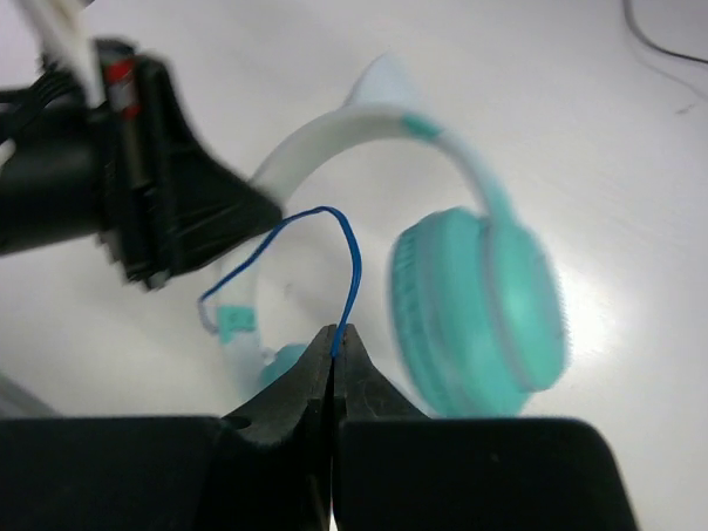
Which one is more in the foreground, the point at (443, 197) or the point at (395, 498)?
The point at (395, 498)
please estimate depth for the point at (521, 369)
No need to be exact.
16 cm
Is the point at (15, 222) nearer to the point the photo was taken from than the point at (231, 469)?
No
Camera distance of the point at (604, 131)? No need to be exact.
41 cm
Checking: how far is the point at (604, 131) from the point at (443, 197)? No need to be exact.
16 cm
